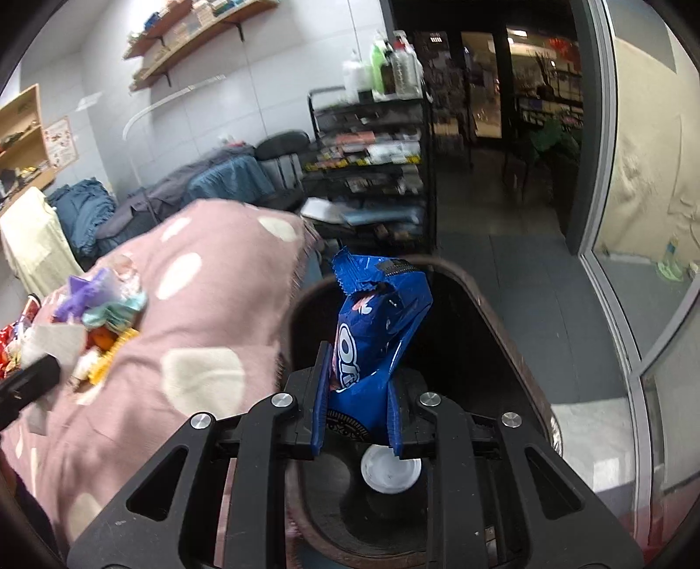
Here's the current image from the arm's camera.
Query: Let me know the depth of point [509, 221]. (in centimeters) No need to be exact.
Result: About 163 cm.
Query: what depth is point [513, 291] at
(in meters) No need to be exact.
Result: About 1.10 m.
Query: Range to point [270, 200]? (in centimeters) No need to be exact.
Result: About 118 cm.
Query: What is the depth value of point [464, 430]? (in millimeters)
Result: About 65 mm.
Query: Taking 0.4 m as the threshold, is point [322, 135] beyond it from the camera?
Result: Yes.
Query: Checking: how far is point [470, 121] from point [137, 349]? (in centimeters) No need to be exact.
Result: About 347 cm.
